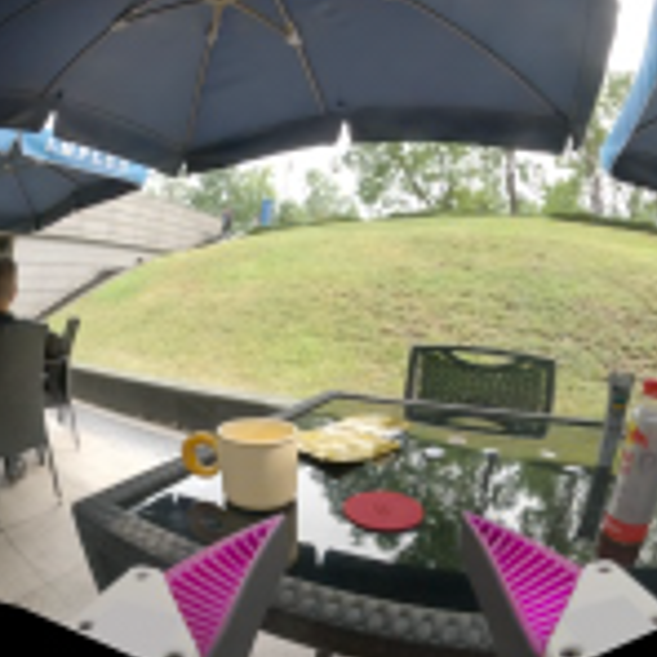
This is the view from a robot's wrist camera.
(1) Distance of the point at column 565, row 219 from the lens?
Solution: Around 4.34 m.
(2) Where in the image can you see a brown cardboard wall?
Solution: No brown cardboard wall in view, so I can't say.
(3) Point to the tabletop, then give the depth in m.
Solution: column 401, row 610, 0.22 m
